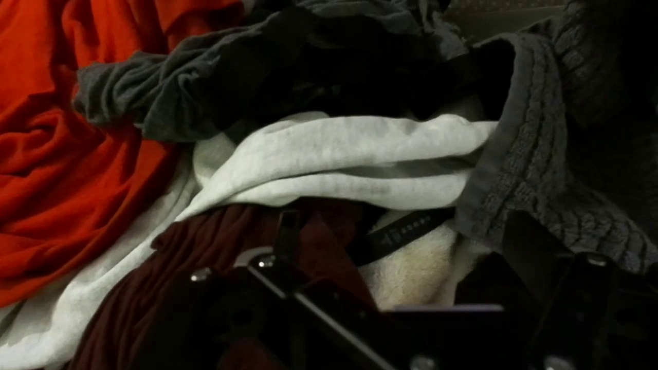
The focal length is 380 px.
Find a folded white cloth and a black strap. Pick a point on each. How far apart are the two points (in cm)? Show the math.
Folded white cloth: pixel (360, 144), depth: about 21.3 cm
Black strap: pixel (398, 236), depth: about 23.0 cm
Gap in the image plane: about 6.0 cm
Depth gap = 23.0 - 21.3 = 1.7 cm
Total distance = sqrt(gap in the image plane^2 + depth gap^2) = sqrt(6.0^2 + 1.7^2) = 6.2 cm
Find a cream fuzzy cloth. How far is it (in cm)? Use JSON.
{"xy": [412, 272], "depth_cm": 22.4}
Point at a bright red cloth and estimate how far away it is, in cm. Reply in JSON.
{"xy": [77, 180], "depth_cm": 32.1}
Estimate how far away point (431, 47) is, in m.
0.332
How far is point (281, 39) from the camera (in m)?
0.252
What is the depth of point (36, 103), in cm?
32.5
